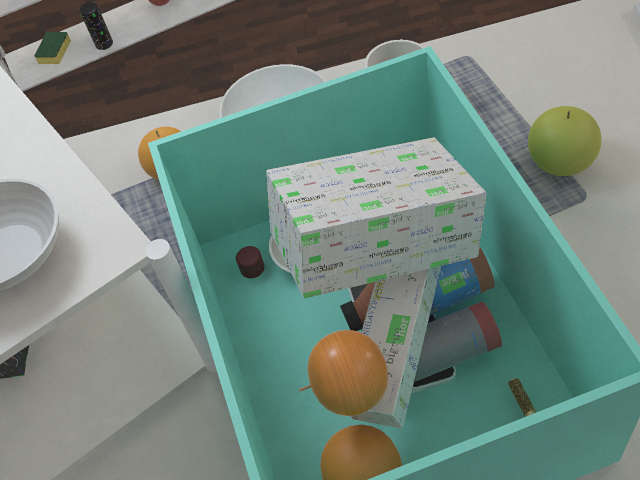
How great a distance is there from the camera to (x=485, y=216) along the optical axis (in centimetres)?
80.9

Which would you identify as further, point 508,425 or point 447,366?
point 447,366

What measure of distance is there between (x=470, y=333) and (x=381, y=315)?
9.0 centimetres

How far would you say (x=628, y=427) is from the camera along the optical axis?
2.108ft

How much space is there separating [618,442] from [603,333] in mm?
107

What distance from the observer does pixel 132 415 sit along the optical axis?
0.79 meters

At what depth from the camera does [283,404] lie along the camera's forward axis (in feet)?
2.56

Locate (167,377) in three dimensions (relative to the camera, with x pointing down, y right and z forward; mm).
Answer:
(140, -155, 811)

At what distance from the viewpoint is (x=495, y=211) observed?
77.3cm

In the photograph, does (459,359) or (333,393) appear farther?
(459,359)

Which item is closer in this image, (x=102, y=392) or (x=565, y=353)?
(x=565, y=353)

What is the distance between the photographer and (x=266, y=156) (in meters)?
0.84

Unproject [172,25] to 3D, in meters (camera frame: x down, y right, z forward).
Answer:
(-0.629, -0.432, 2.338)

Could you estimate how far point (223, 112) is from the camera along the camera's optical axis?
1000mm

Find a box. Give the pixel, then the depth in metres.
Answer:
(374, 215), 0.637 metres

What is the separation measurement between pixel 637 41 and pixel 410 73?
1.247ft

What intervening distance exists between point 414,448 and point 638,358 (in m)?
0.24

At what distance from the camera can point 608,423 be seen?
61.8 centimetres
